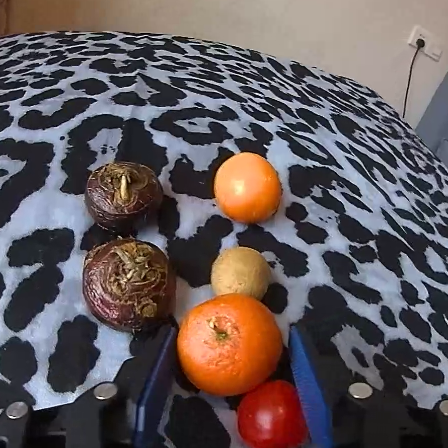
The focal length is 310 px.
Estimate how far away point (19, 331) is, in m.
0.10
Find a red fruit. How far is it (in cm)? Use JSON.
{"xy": [272, 417], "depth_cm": 9.5}
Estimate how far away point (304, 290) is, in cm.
15.8
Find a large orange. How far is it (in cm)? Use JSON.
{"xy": [230, 345], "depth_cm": 9.9}
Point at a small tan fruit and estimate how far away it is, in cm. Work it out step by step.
Pixel: (241, 272)
Opposite edges: (211, 269), (271, 275)
Apparent size = sqrt((271 - 211)^2 + (275 - 269)^2) = 60 px
True size ≈ 2.7 cm
Depth = focal length * true size / apparent size = 310 * 2.7 / 60 = 13.9 cm
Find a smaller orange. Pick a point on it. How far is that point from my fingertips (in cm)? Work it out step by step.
Where the fingertips would meet: pixel (231, 333), depth ≈ 13.1 cm
Smaller orange: pixel (246, 187), depth ≈ 15.9 cm
Ahead = object depth - fingertip depth = 15.9 - 13.1 = 2.8 cm
Right of the fingertips ≈ 0.8 cm
Down from the fingertips ≈ -6.9 cm
Distance = sqrt(ahead^2 + right^2 + down^2) = sqrt(2.8^2 + 0.8^2 + (-6.9)^2) = 7.5 cm
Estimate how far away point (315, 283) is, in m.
0.16
